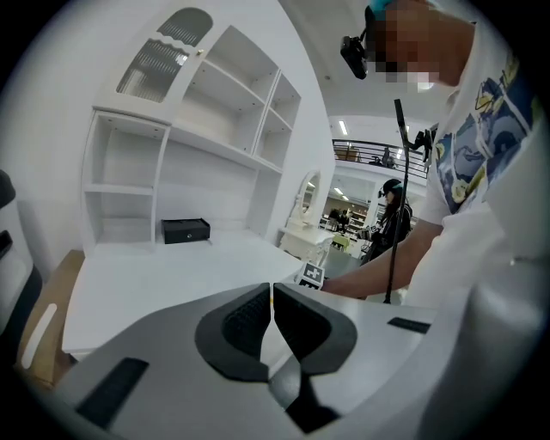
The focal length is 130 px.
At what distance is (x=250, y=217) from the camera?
1058 mm

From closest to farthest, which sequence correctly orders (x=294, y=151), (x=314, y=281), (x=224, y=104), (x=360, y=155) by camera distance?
(x=314, y=281) < (x=224, y=104) < (x=294, y=151) < (x=360, y=155)

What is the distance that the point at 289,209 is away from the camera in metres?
1.540

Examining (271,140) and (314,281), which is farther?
(271,140)

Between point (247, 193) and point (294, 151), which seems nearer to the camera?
point (247, 193)

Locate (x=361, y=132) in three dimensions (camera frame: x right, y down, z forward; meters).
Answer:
(3.154, -3.165, 3.607)

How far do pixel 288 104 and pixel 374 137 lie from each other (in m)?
4.791

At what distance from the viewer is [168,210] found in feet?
1.975

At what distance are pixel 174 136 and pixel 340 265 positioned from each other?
349.0cm

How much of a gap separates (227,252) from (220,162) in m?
0.549

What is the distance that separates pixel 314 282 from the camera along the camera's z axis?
0.304 metres

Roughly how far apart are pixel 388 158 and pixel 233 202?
4.664 meters

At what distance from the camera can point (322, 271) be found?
0.344m

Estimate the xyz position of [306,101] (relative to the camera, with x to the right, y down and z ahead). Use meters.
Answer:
(0.353, -1.278, 1.082)

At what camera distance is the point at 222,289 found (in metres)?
0.394

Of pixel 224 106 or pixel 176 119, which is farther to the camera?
pixel 224 106

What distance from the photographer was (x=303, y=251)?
1.349 metres

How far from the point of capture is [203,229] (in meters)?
0.656

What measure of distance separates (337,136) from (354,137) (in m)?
0.653

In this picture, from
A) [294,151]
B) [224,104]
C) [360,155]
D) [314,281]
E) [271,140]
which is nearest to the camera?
[314,281]

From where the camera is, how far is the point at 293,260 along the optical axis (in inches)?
29.70

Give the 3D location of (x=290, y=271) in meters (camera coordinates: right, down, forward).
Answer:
(0.084, 0.258, 0.633)

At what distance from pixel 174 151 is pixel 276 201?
693 mm
